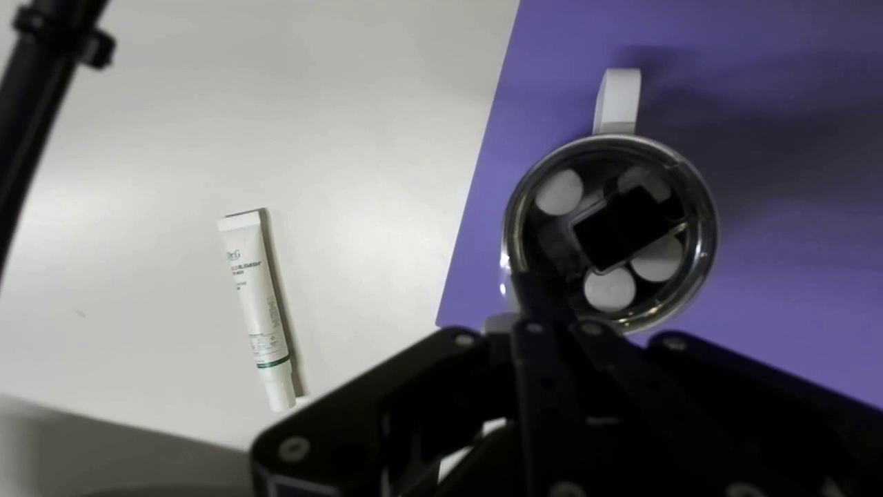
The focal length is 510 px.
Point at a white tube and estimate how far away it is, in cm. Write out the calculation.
Pixel: (240, 226)
Edges: (237, 214), (285, 408)
Size in the image = √((285 - 237)² + (408 - 214)²) = 200 px
Real size ≈ 14.3 cm
Depth = focal length × real size / size in the image = 510 × 14.3 / 200 = 36.5 cm
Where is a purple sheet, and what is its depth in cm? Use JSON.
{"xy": [761, 101], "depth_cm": 27.3}
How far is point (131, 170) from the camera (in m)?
0.372
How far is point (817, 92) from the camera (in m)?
0.266
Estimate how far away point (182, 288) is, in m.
0.384
